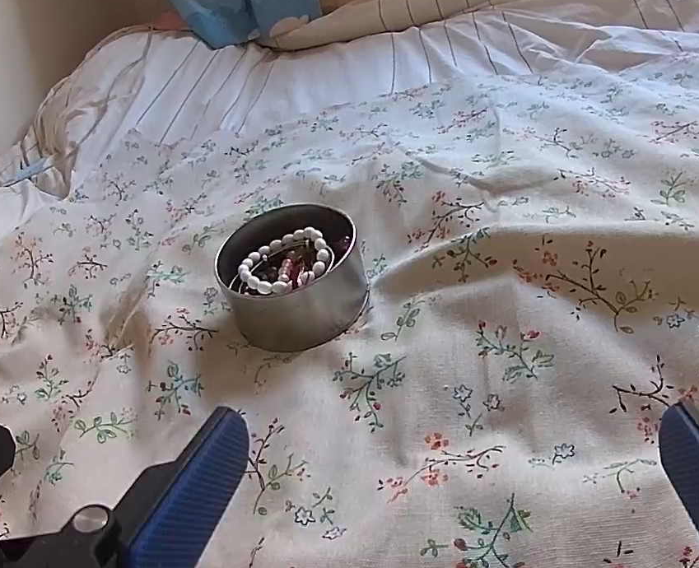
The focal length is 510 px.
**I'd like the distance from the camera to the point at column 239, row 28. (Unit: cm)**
95.3 cm.

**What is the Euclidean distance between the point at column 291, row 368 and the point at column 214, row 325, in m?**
0.078 m.

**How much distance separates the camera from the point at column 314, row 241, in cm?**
34.8 cm.

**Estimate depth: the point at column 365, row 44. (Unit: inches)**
32.9 in.

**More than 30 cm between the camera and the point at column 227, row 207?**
Yep.

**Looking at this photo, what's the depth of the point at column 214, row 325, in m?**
0.349 m.

